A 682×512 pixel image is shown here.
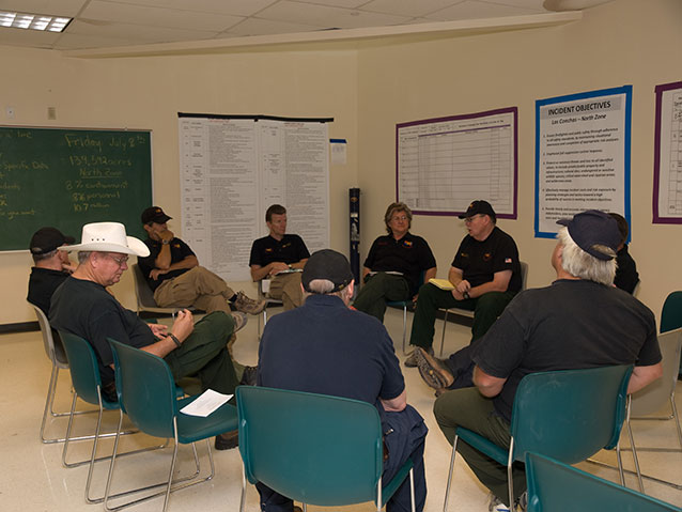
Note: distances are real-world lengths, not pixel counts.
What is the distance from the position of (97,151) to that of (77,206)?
61cm

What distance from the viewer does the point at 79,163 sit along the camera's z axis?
6.29m

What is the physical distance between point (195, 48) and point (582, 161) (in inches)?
144

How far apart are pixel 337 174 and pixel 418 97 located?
146 centimetres

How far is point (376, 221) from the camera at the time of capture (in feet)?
24.5

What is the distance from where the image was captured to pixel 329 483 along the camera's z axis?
1.85 metres

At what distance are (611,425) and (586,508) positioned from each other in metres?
1.14

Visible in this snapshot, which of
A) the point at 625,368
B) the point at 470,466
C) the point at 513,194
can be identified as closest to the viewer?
the point at 625,368

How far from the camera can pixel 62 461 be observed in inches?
128

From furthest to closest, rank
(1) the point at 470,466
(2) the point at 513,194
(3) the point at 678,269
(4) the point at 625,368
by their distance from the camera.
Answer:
(2) the point at 513,194
(3) the point at 678,269
(1) the point at 470,466
(4) the point at 625,368

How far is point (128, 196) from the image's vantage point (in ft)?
21.3

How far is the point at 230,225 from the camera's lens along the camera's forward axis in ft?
22.9

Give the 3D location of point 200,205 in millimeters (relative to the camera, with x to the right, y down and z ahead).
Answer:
(-1554, -556, 6836)

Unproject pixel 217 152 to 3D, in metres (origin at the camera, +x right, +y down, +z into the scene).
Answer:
(-1.37, -1.15, 6.88)

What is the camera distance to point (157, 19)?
497 centimetres

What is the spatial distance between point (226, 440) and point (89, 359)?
0.96 meters

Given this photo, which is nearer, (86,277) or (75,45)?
(86,277)

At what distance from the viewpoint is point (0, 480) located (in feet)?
10.0

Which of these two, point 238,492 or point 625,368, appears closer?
point 625,368

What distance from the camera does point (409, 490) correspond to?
2328 mm

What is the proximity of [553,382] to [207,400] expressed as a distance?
4.95 feet

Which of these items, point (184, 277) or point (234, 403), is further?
point (184, 277)

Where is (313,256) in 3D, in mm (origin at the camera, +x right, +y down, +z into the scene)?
(-94, 0, 2139)
